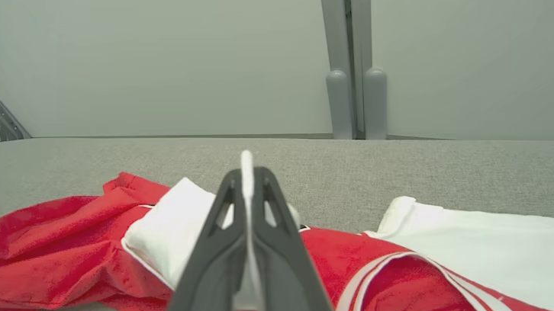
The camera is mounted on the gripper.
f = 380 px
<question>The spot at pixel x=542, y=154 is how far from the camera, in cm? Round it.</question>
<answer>Maybe 36 cm.</answer>
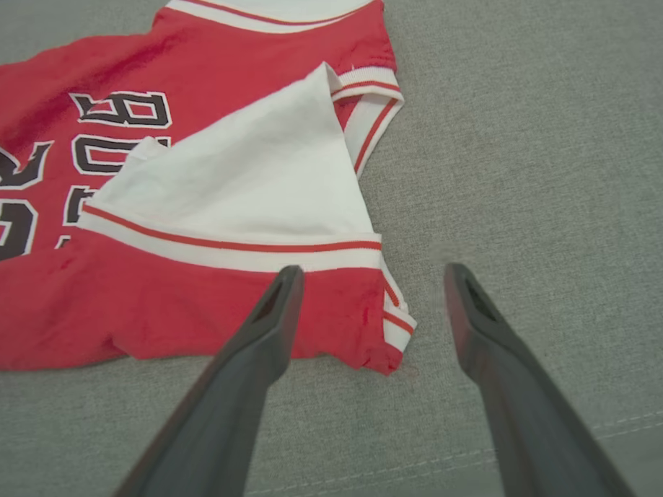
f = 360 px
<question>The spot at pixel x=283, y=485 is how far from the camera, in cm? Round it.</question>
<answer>Maybe 18 cm.</answer>
